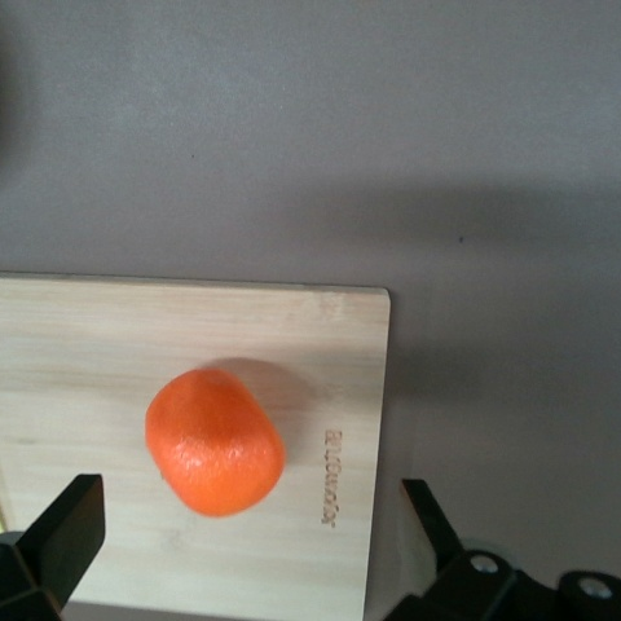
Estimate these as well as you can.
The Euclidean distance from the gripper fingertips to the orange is 7.3 cm.
